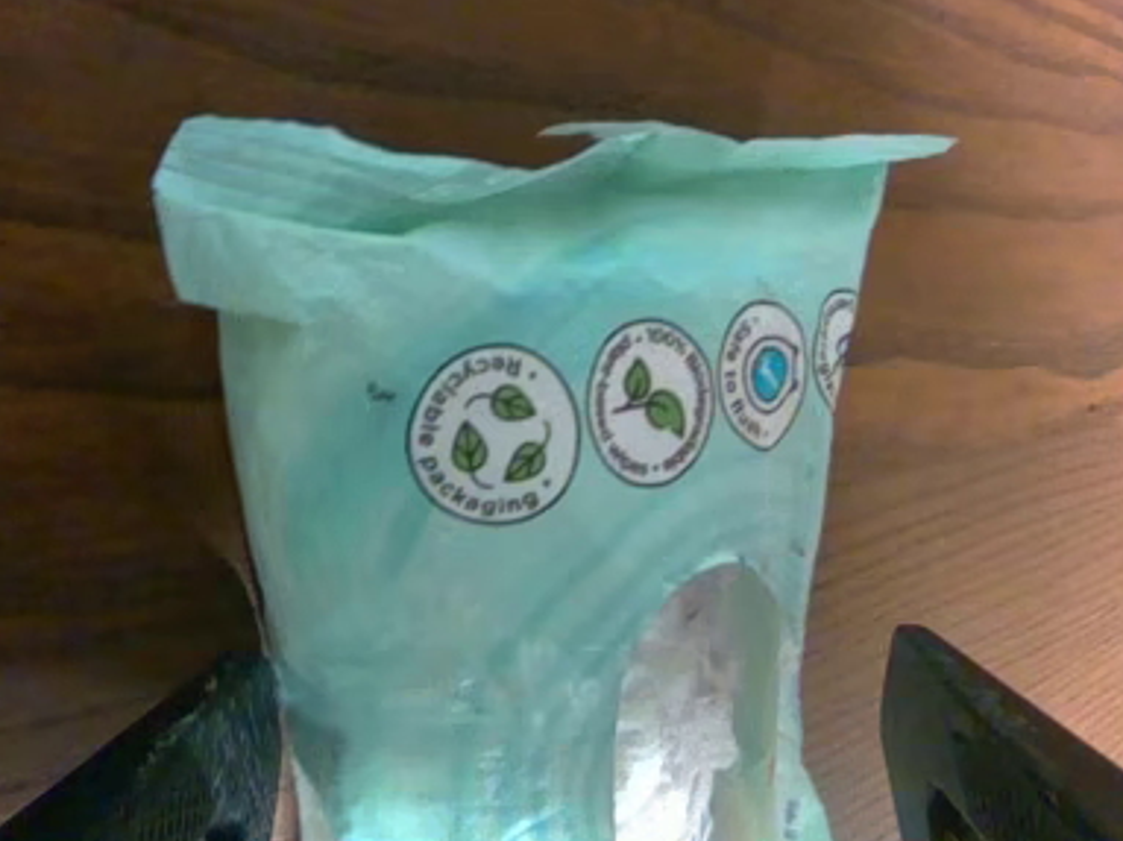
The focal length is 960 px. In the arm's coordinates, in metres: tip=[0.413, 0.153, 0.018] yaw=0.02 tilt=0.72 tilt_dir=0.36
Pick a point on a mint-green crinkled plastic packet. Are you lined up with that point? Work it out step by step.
Mint-green crinkled plastic packet: at (540, 347)
Going straight down, the gripper lands at: (558, 726)
Gap right in the picture ~ -0.007 m
Gap up in the picture ~ 0.040 m
Picture right, in the arm's axes = (cos(yaw), sin(yaw)) = (cos(0.02), sin(0.02)) = (1.000, 0.020)
Picture up, in the arm's axes = (-sin(yaw), cos(yaw)) = (-0.020, 1.000)
Move = gap right * picture right + gap up * picture up = -0.007 * (1.000, 0.020) + 0.040 * (-0.020, 1.000) = (-0.008, 0.040) m
Target = tip + move = (0.413, 0.153) + (-0.008, 0.040) = (0.405, 0.193) m
Distance to move = sqrt((-0.008)**2 + 0.040**2) = 0.041 m
Lined up (within 0.02 m)? 0.041 >= 0.02, so no
